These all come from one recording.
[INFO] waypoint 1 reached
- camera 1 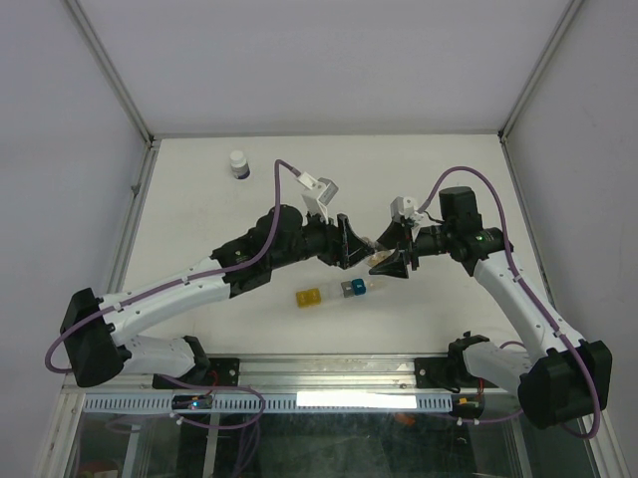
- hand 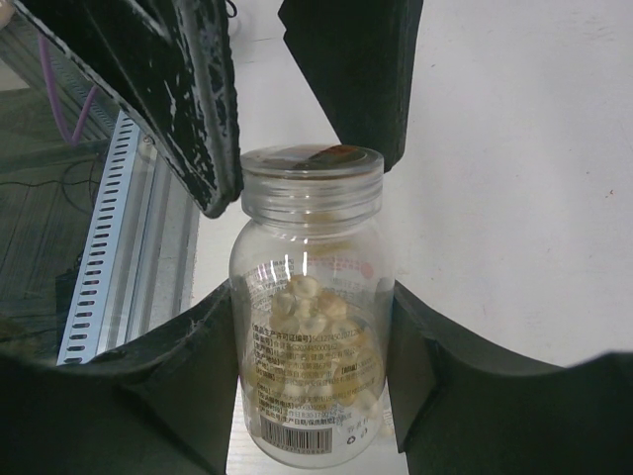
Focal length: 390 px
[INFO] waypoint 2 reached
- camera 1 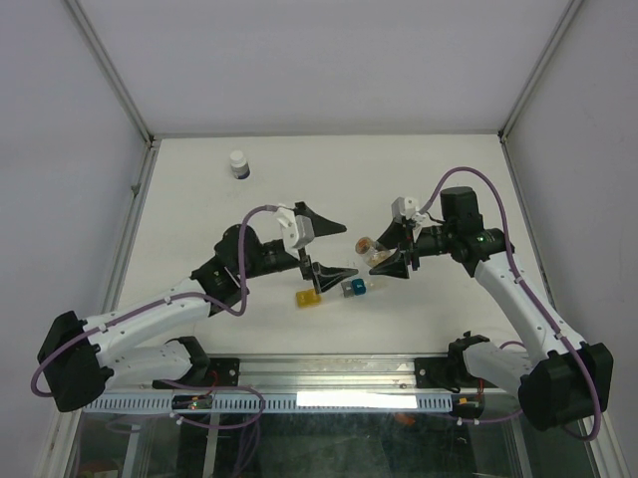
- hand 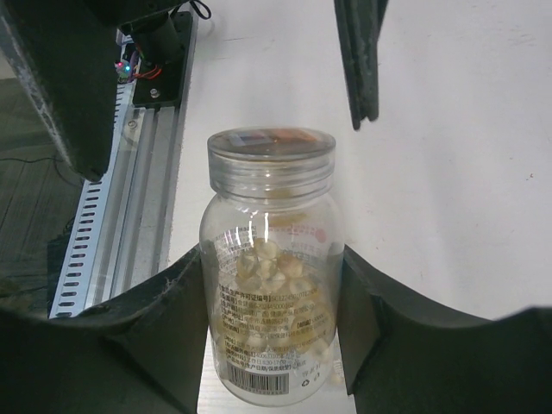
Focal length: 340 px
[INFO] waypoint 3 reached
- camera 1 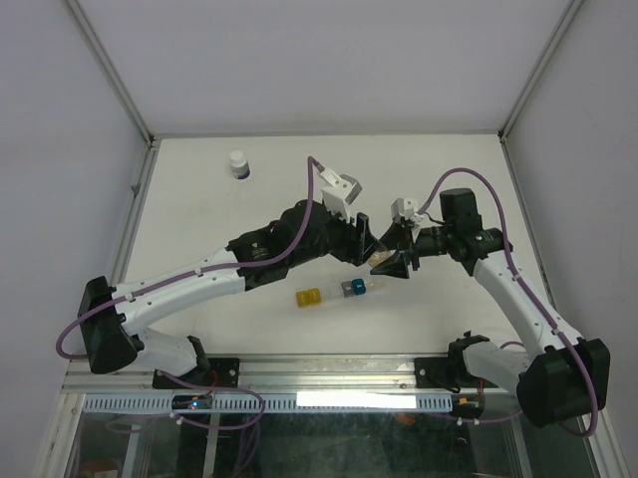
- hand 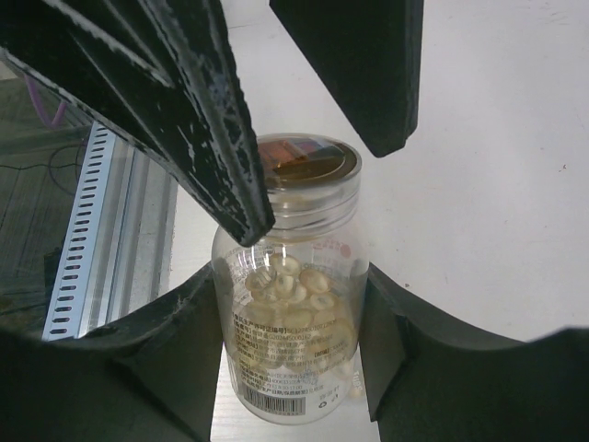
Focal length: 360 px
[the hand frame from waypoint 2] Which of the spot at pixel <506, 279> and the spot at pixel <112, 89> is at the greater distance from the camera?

The spot at pixel <506, 279>

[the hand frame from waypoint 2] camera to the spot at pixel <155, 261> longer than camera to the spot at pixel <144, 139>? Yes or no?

No

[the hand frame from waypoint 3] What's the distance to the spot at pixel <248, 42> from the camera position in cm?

Roughly 49.1 cm

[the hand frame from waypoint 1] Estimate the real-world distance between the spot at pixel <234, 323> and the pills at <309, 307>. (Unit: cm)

Roughly 3.1 cm

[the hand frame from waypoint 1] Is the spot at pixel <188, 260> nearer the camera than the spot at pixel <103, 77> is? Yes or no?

No

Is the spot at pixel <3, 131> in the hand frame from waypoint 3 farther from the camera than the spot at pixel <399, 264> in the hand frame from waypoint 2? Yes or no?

Yes

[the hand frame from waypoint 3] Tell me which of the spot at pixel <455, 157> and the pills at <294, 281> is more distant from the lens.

The spot at pixel <455, 157>

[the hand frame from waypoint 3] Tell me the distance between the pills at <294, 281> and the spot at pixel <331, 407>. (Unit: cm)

Roughly 5.9 cm

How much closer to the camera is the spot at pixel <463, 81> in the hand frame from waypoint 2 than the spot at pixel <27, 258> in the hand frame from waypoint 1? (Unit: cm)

47.6 cm

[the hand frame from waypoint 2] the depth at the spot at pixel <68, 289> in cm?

Roughly 37.2 cm

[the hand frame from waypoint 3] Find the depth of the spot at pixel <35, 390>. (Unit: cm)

Roughly 4.1 cm

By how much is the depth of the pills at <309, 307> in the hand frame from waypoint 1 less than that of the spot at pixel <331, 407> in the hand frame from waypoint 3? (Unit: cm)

3.0 cm

